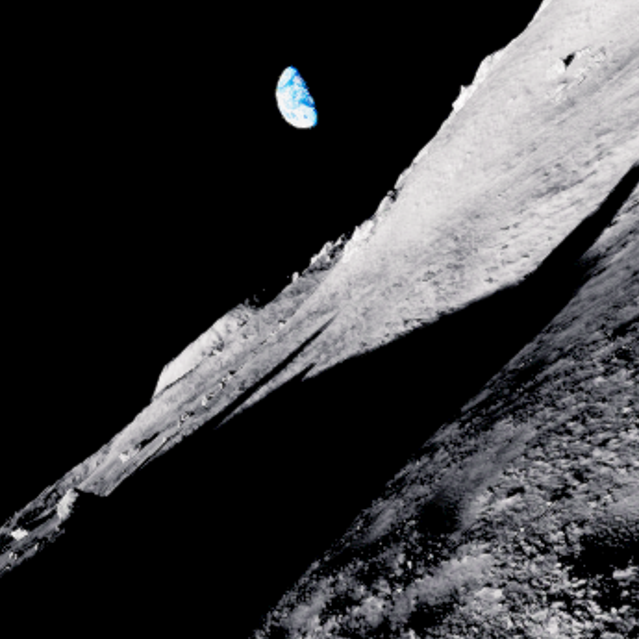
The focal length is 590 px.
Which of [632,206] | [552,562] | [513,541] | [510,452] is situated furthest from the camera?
[632,206]

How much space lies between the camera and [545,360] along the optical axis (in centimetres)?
796

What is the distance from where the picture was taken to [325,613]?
4.76 metres

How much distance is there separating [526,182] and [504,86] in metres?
32.8

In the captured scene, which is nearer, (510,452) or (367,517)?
(510,452)

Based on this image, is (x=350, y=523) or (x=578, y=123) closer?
(x=350, y=523)

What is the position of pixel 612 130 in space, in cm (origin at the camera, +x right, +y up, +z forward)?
(1924, 1219, 3844)

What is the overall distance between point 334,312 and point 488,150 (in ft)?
86.7

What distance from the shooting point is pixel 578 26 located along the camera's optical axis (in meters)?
66.0

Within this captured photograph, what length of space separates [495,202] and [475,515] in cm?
4925

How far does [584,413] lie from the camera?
430cm

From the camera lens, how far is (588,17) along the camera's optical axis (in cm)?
6538

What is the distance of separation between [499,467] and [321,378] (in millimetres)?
44137

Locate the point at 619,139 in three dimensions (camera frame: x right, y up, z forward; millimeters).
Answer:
(18494, 10883, 35922)

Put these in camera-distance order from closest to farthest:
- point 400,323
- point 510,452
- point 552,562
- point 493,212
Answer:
point 552,562 < point 510,452 < point 400,323 < point 493,212

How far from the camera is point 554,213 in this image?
119ft

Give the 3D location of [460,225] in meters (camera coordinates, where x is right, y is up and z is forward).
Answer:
(13.40, 8.56, 55.59)

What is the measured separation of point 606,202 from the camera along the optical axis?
2976cm

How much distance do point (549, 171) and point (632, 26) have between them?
2411cm

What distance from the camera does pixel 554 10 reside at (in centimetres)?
7375

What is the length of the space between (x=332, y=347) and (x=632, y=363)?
54.1 metres

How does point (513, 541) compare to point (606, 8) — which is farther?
point (606, 8)

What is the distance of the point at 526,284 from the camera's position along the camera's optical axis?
29.2m
